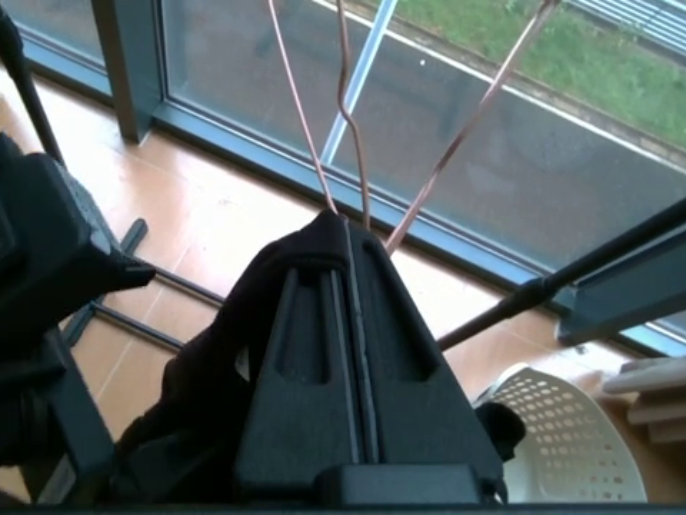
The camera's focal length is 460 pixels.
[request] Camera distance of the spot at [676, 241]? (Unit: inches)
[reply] Looks like 49.2 in.
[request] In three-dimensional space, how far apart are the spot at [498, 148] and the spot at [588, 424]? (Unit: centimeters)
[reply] Approximately 69.4 cm.
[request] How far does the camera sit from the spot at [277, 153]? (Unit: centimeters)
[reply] I'd say 144.8 cm.
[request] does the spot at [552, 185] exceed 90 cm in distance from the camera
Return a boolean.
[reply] true
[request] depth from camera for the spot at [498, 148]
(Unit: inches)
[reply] I'd say 47.5 in.
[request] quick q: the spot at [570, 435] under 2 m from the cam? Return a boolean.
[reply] true
